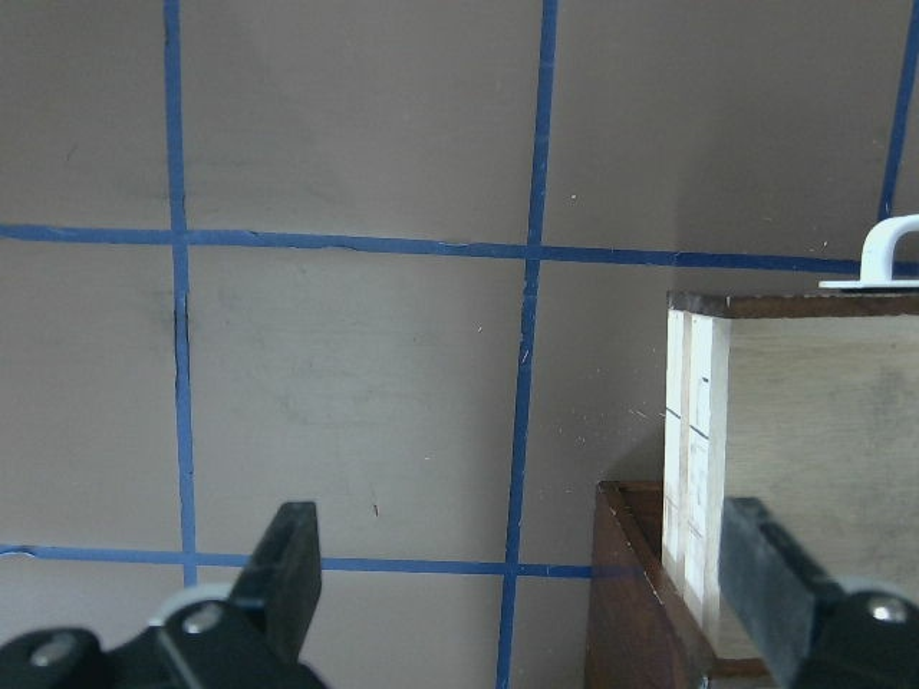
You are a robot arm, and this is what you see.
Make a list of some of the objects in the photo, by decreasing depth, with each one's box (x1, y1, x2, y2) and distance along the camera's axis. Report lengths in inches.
- wooden box: [586, 482, 775, 689], 15.0 in
- wooden box: [662, 293, 919, 657], 14.0 in

